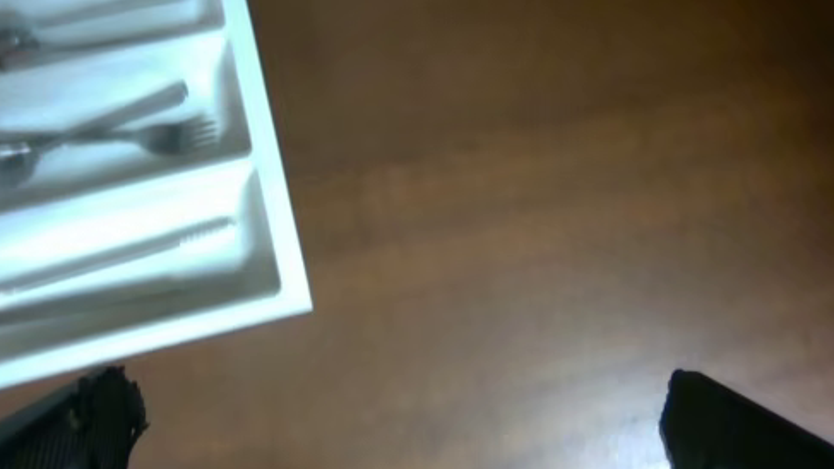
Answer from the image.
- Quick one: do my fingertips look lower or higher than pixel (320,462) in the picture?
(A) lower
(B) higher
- B
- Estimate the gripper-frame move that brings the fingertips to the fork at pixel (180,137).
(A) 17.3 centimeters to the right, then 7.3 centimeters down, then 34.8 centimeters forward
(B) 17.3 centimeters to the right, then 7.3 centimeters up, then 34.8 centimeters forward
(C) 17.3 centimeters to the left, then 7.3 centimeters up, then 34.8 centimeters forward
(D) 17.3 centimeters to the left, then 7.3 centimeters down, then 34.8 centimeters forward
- D
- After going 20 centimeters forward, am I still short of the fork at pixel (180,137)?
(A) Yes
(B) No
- A
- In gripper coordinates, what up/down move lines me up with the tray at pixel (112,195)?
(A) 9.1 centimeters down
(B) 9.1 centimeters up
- A
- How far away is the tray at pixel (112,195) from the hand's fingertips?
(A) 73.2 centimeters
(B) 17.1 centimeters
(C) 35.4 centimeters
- C
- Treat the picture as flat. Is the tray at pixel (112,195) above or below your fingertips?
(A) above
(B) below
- A
